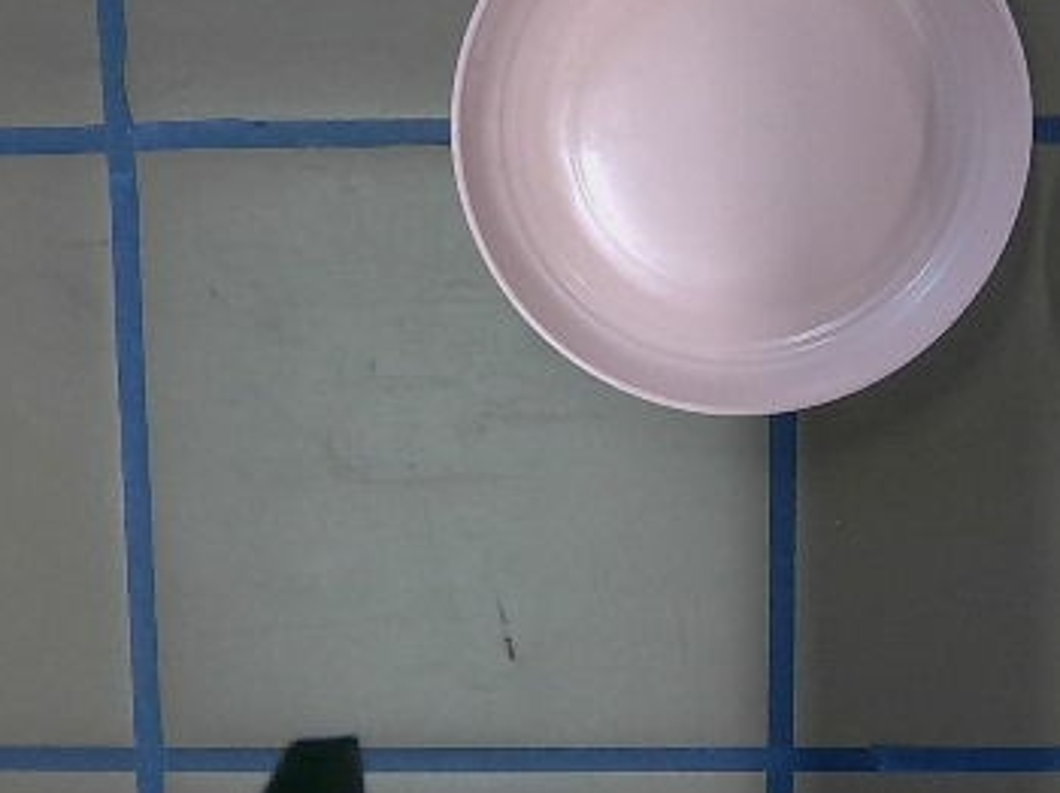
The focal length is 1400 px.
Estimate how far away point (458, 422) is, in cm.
52.5
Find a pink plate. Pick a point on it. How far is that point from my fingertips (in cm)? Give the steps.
Where the fingertips would meet: pixel (782, 761), depth ≈ 16.0 cm
Pink plate: pixel (743, 89), depth ≈ 50.9 cm
Forward = object depth - fingertip depth = 50.9 - 16.0 = 34.9 cm
Right of the fingertips ≈ 1.1 cm
Down from the fingertips ≈ -11.8 cm
Distance = sqrt(forward^2 + right^2 + down^2) = sqrt(34.9^2 + 1.1^2 + (-11.8)^2) = 36.9 cm
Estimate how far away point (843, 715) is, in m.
0.536
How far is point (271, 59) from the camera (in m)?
0.510
